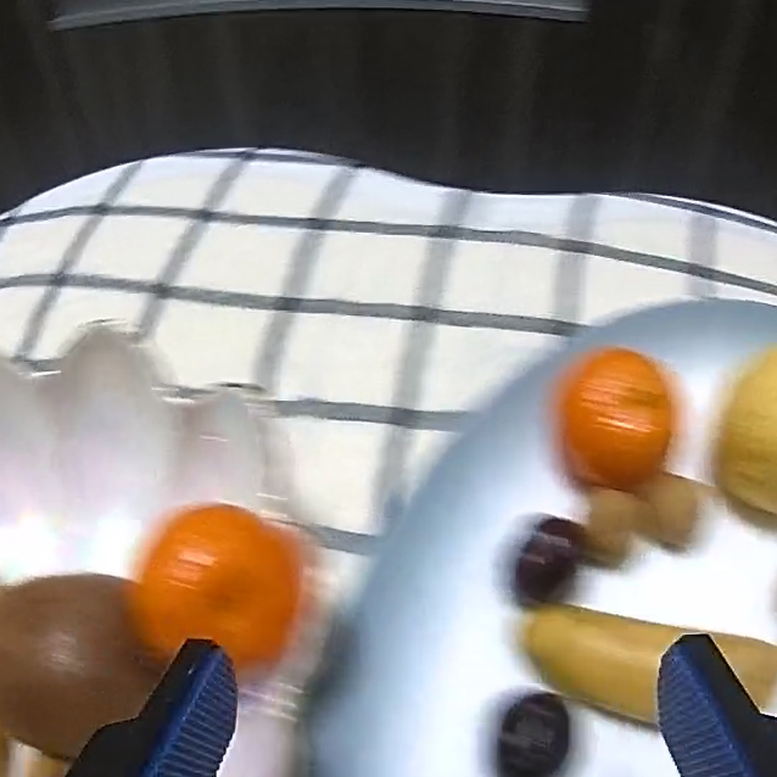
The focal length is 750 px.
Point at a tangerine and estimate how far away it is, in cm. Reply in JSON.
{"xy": [613, 406], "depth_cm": 23.8}
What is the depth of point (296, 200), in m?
0.36
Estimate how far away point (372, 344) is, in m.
0.31
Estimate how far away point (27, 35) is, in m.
0.68
